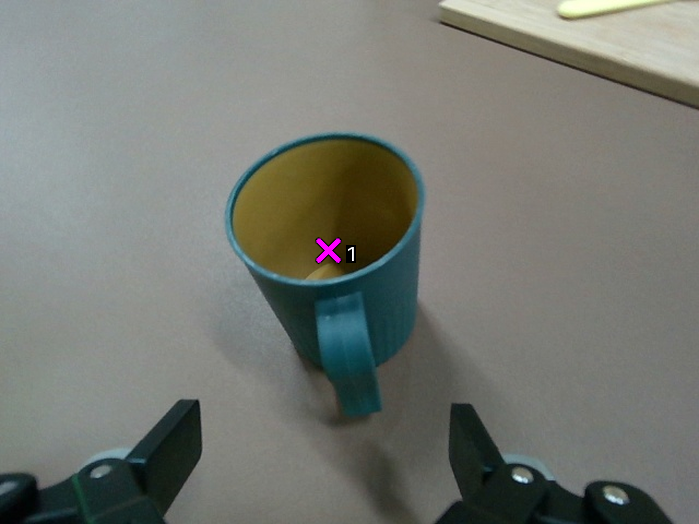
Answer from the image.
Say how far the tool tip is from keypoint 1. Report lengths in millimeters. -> ~117 mm
